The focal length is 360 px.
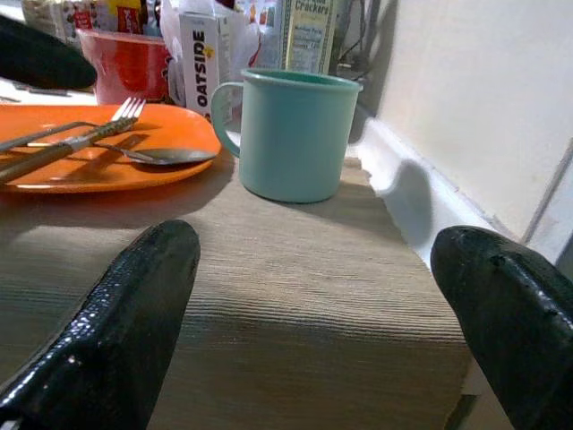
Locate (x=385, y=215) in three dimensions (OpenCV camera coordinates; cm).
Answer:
(6.9, 0.4, 25.2)

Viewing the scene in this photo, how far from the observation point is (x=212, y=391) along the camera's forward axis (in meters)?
0.164

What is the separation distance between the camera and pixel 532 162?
0.153 meters

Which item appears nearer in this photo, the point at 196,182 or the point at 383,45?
the point at 196,182

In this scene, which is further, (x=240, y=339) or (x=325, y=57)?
(x=325, y=57)

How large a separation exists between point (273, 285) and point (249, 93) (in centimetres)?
13.4

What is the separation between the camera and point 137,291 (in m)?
0.064

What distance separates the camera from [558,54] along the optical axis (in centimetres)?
14.6

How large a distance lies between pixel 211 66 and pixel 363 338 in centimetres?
34.4

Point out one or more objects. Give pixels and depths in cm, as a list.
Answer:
- green mug (292, 135): 23.0 cm

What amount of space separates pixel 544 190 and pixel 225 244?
0.477 feet

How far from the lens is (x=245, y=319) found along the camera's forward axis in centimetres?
14.6

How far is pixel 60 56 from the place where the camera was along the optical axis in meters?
0.179

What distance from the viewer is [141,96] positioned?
0.439 m

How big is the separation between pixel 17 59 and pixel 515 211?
239 millimetres

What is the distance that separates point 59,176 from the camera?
23.1cm

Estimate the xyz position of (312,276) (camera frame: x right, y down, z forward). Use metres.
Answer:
(0.012, 0.032, 0.173)

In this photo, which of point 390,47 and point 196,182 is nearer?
point 196,182
